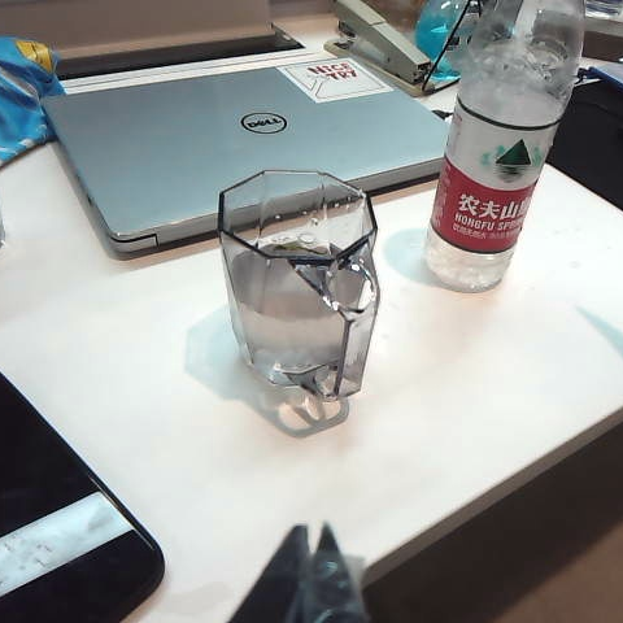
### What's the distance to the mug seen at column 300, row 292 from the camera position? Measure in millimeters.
277 millimeters.

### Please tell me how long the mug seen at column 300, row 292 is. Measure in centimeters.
13.2 centimeters.

